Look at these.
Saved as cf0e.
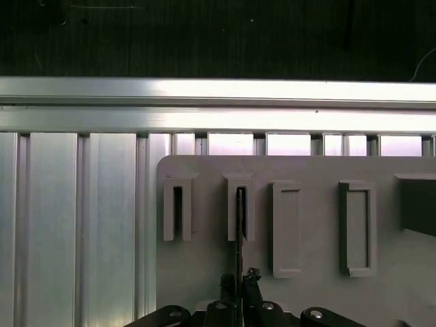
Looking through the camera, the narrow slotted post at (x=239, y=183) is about 15.4 cm away.
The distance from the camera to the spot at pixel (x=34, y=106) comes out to 17.8 cm.
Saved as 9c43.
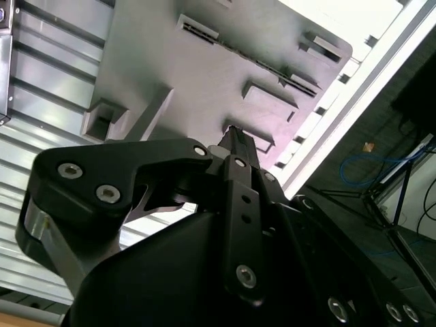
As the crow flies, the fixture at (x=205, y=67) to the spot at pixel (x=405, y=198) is 133.7 cm.
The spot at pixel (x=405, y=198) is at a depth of 123.4 cm.
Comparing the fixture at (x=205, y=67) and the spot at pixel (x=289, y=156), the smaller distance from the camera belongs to the fixture at (x=205, y=67).
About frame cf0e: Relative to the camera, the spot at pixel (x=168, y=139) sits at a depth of 18.1 cm.
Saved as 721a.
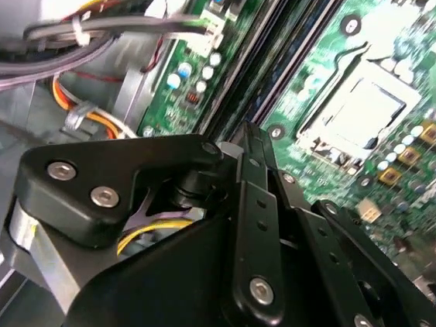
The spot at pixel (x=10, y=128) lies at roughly 14.0 cm from the camera.
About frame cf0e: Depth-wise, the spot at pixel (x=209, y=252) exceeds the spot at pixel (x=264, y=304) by 6.1 cm.
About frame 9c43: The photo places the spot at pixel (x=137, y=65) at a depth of 26.8 cm.
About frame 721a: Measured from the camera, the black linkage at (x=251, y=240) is 7.7 cm away.
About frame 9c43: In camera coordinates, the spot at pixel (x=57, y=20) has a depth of 25.4 cm.
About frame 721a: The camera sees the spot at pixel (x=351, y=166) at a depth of 20.5 cm.
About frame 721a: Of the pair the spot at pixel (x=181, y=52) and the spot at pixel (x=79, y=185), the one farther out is the spot at pixel (x=181, y=52).
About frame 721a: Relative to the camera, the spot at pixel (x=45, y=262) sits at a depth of 7.4 cm.
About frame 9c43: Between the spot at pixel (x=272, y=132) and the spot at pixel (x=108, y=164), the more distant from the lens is the spot at pixel (x=272, y=132).
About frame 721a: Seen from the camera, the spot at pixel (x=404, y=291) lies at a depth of 9.0 cm.
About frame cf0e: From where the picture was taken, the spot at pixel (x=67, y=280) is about 17.7 cm away.
